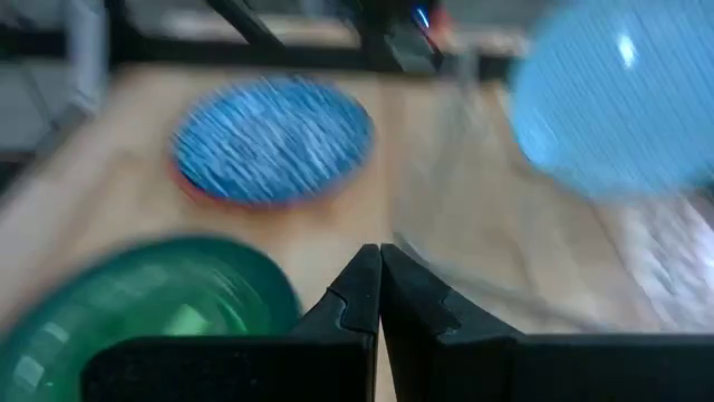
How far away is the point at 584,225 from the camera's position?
1.176 feet

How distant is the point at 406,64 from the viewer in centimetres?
53.2

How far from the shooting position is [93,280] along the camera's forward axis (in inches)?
10.50

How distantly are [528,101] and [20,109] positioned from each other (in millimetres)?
595

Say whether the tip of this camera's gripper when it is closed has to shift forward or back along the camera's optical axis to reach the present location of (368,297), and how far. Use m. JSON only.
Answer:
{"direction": "back", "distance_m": 0.038}

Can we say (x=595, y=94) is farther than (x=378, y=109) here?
No

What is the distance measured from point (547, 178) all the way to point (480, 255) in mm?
146

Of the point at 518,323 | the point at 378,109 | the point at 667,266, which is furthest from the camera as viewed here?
the point at 378,109

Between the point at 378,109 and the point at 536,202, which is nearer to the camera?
the point at 536,202

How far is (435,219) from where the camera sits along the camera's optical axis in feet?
1.169

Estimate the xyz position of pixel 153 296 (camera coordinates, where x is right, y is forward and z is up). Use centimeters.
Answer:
(-15.4, 27.6, -7.5)

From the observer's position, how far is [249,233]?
1.093 ft

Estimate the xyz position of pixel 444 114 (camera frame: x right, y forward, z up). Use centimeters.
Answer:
(11.9, 48.2, 11.2)

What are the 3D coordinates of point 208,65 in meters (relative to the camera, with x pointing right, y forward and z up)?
(-0.218, 0.536, 0.198)

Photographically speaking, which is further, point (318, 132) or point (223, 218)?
point (318, 132)

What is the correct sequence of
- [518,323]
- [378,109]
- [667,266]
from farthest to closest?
1. [378,109]
2. [667,266]
3. [518,323]

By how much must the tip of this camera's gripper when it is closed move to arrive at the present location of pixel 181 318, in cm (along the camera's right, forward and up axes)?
(-13.8, 15.7, -7.0)

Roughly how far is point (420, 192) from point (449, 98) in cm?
19.6

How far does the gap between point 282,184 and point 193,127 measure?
0.124 m

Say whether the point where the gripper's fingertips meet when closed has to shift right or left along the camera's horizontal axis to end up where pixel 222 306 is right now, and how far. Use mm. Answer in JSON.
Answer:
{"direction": "left", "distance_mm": 111}

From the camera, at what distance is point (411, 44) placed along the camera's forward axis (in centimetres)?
52.3

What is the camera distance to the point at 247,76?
0.526m

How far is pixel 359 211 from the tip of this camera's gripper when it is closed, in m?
0.250

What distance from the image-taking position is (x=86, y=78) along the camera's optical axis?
0.460m

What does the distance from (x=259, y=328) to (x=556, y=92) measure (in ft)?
1.099

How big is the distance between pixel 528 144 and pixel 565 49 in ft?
0.296

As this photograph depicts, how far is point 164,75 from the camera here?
52.1 centimetres
